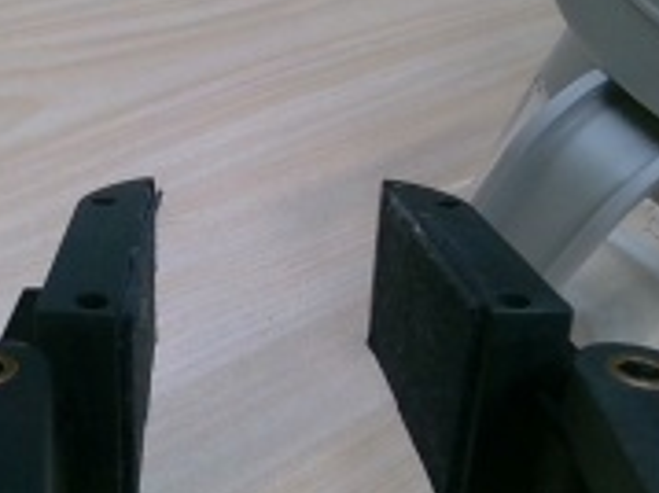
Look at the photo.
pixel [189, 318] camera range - 20 cm.
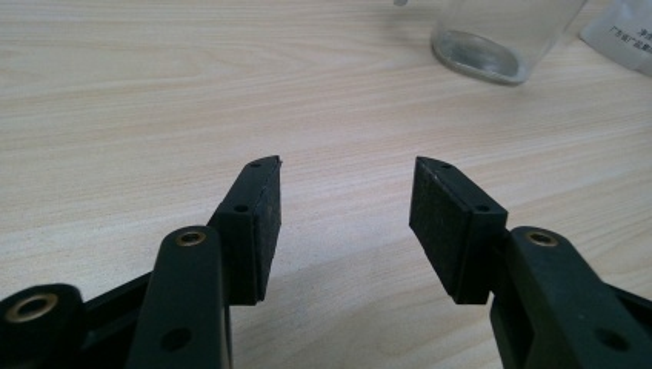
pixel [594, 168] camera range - 20 cm.
